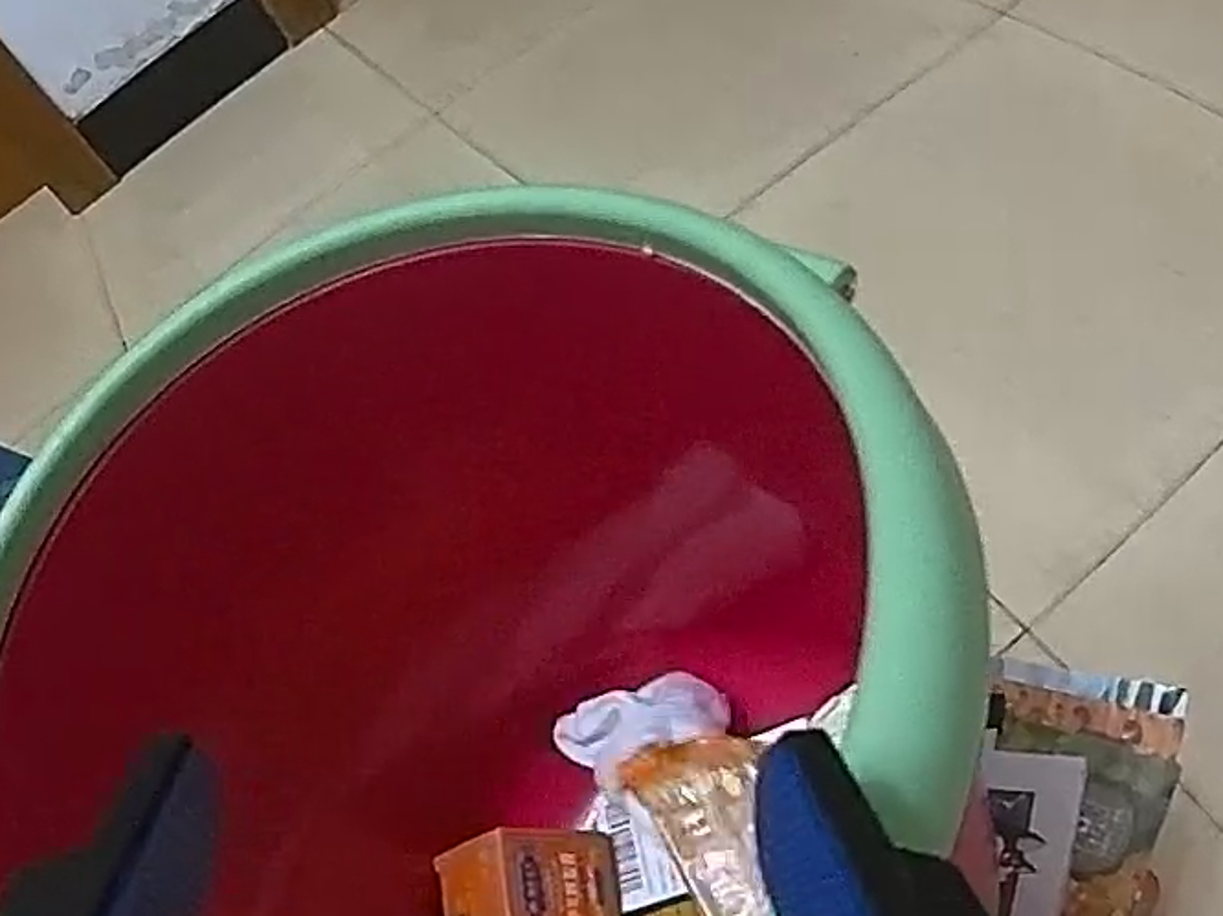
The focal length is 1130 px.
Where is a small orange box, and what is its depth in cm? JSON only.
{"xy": [522, 893], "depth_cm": 36.7}
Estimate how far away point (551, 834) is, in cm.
38.6
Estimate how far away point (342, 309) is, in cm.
29.0
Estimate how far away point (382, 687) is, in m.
0.379
